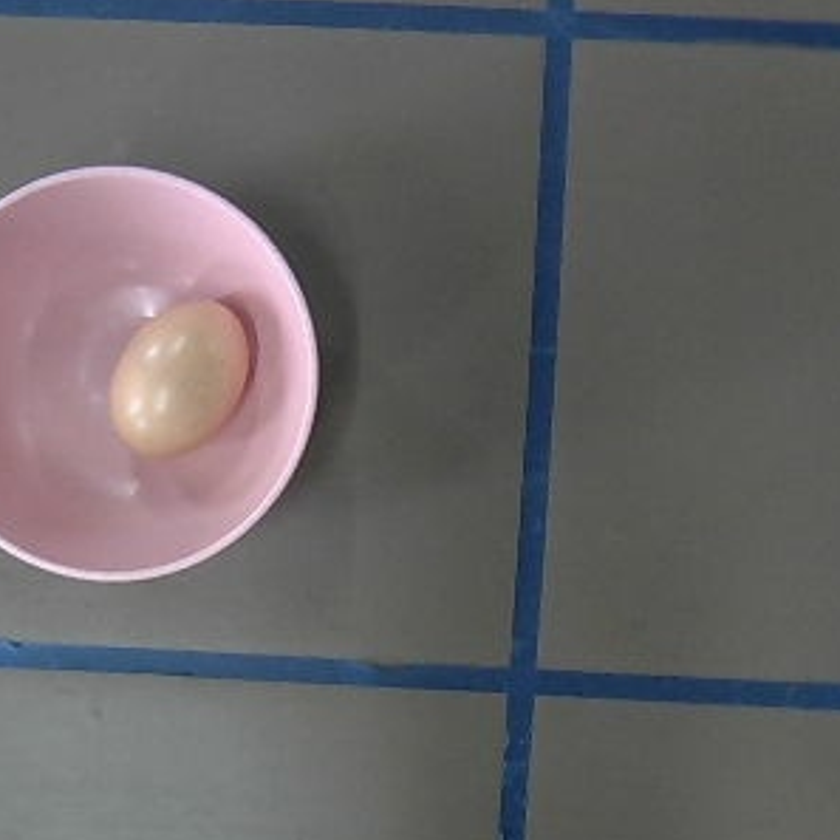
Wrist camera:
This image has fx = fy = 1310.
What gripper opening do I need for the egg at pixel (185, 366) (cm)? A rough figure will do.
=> roughly 6 centimetres
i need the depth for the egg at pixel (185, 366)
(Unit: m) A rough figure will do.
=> Roughly 0.46 metres.
